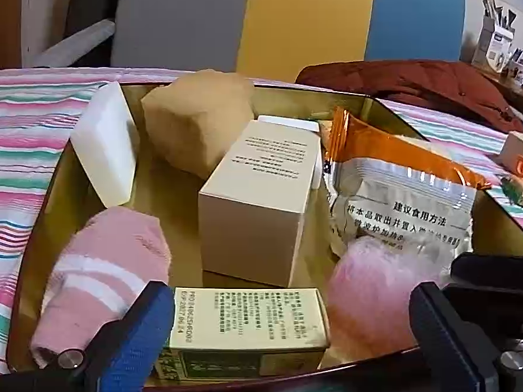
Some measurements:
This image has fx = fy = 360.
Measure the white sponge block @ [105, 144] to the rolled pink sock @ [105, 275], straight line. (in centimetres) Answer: About 10.9 centimeters
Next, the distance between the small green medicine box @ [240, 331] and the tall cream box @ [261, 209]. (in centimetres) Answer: About 5.7 centimeters
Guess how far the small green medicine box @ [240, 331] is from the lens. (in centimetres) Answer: About 12.9 centimeters
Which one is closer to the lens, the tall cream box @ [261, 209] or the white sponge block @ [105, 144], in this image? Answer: The tall cream box
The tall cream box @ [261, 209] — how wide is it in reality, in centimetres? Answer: About 5.0 centimeters
